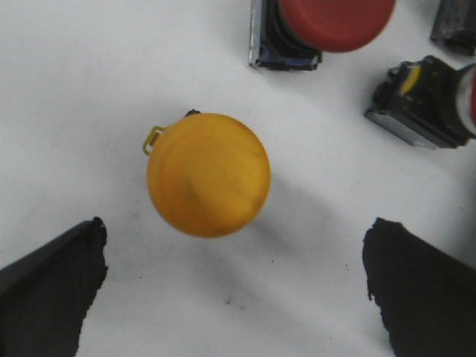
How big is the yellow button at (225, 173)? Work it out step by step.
Actual size ≈ 3.8 cm
Edge pixels: (147, 177), (270, 172)
Size in the image = √((270 - 147)² + (177 - 172)²) = 123 px
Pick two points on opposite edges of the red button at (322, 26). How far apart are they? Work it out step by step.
Actual size ≈ 3.1 cm
Edge pixels: (289, 26), (384, 26)
Size in the image = 384 - 289 = 95 px
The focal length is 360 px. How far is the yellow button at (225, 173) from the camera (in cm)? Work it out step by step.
Distance from the camera = focal length × actual size / size in the image = 360 × 3.8 / 123 = 11.1 cm
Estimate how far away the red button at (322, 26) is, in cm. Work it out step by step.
Distance from the camera = focal length × actual size / size in the image = 360 × 3.1 / 95 = 11.7 cm
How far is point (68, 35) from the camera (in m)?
0.17
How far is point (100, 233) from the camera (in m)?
0.11
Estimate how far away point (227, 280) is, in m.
0.19
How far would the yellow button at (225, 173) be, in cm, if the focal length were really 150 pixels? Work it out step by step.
Distance from the camera = focal length × actual size / size in the image = 150 × 3.8 / 123 = 4.6 cm
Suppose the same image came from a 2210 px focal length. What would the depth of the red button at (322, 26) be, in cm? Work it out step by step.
Distance from the camera = focal length × actual size / size in the image = 2210 × 3.1 / 95 = 72.1 cm
